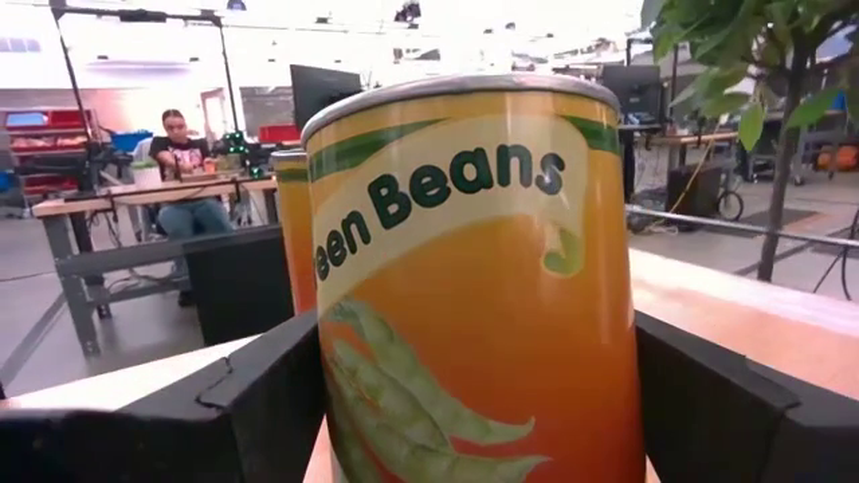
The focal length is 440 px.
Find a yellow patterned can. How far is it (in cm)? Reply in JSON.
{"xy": [473, 259], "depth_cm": 7.0}
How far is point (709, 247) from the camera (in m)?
3.091
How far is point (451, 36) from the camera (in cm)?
522.7
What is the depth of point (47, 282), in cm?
334.8
